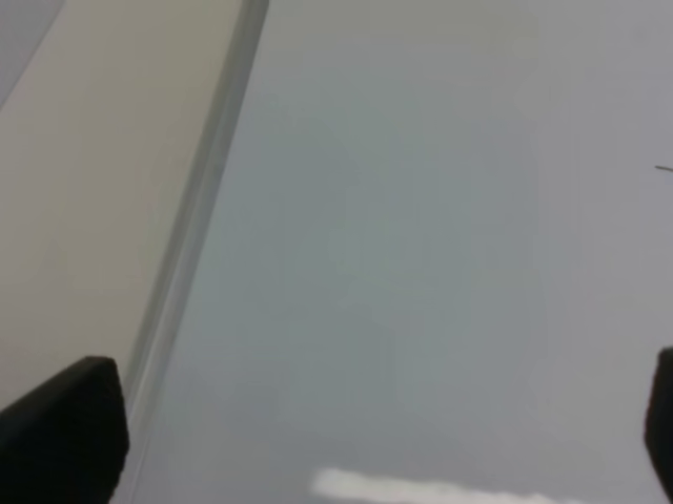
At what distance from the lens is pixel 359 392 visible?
13.07 inches

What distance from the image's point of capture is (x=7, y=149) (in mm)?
428

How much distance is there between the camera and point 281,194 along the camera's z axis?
16.19 inches

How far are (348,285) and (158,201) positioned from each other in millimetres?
136

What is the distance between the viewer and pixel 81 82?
471 millimetres

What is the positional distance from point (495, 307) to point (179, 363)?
179 millimetres

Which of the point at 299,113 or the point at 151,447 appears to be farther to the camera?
the point at 299,113

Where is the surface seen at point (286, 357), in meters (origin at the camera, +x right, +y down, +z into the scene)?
(-0.030, 0.055, 0.342)

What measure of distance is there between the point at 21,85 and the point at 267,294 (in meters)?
0.259

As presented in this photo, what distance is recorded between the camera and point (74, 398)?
4.16 inches

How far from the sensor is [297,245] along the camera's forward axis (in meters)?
0.389

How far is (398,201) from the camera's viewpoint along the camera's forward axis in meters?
0.411

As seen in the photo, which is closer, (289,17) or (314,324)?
(314,324)

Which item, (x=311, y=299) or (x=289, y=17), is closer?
(x=311, y=299)

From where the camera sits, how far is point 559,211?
40.8 cm

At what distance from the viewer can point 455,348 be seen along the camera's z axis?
35.1 cm

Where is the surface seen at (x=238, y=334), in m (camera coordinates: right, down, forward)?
(-0.057, 0.043, 0.350)

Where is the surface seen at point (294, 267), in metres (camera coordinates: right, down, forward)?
(-0.028, 0.007, 0.379)

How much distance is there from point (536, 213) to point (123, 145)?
0.910 feet

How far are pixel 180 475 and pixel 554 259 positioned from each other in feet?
0.797

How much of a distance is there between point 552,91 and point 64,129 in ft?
1.128
